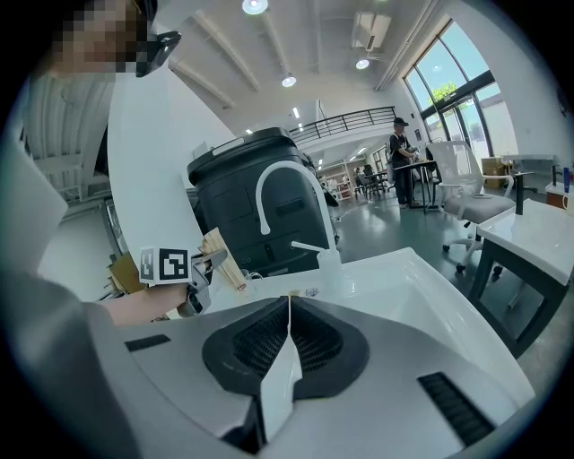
1. Between the point at [404, 229] and the curved white tap, what's closest to the camera? If something is missing from the image, reply 'not visible'.
The curved white tap.
